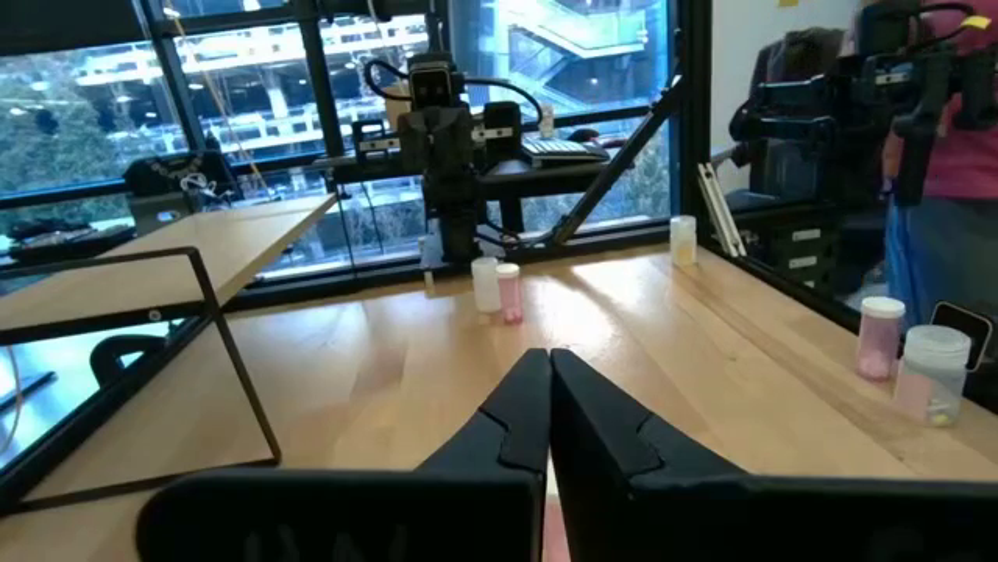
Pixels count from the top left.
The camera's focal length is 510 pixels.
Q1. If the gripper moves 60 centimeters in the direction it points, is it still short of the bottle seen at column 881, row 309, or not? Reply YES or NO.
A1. NO

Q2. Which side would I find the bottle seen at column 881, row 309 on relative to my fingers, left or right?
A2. Right, no doubt.

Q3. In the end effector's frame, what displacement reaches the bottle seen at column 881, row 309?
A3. Move the gripper 27.4 centimeters right, 9.0 centimeters down and 25.1 centimeters forward.

